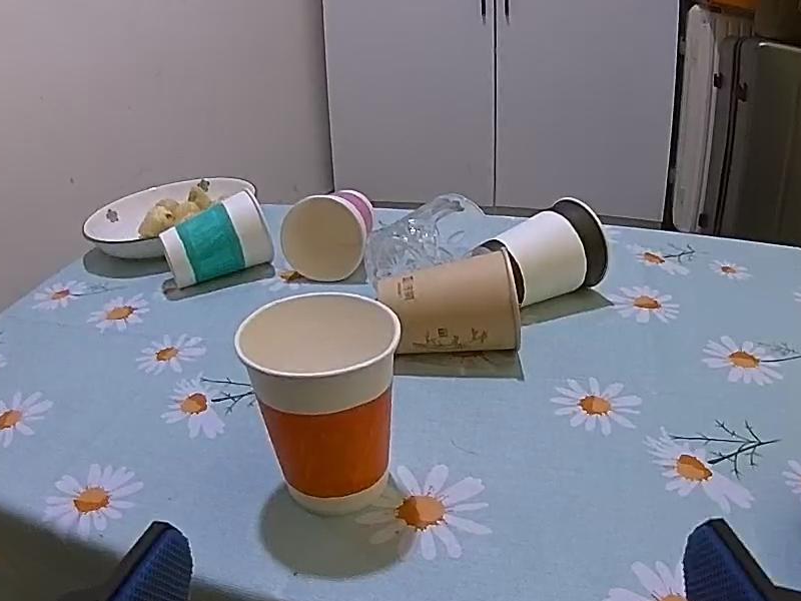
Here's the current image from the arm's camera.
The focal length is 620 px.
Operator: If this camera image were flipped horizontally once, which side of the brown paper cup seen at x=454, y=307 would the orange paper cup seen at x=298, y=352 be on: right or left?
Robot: right
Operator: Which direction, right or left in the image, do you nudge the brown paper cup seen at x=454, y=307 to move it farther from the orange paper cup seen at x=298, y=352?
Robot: right
